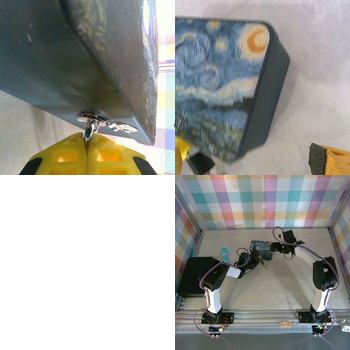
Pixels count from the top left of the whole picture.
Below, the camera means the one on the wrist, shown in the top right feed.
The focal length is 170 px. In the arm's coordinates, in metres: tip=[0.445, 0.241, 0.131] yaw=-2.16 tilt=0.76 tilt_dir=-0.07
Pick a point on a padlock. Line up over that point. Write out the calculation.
Padlock: pixel (201, 164)
Spot straight below the gripper: (288, 139)
Offset right in the image ≈ -0.100 m
Offset up in the image ≈ -0.031 m
Image right, in the arm's axes = (cos(yaw), sin(yaw)) = (cos(-2.16), sin(-2.16)) = (-0.556, -0.831)
Image up, in the arm's axes = (-sin(yaw), cos(yaw)) = (0.831, -0.556)
Move = offset right * image right + offset up * image up = -0.100 * (-0.556, -0.831) + (-0.031) * (0.831, -0.556) = (0.030, 0.100) m
Goal = tip + move = (0.445, 0.241) + (0.030, 0.100) = (0.475, 0.341) m
Distance to move = sqrt(0.030^2 + 0.100^2) = 0.104 m
Lined up to begin with (within 0.02 m)? 0.104 >= 0.02, so no
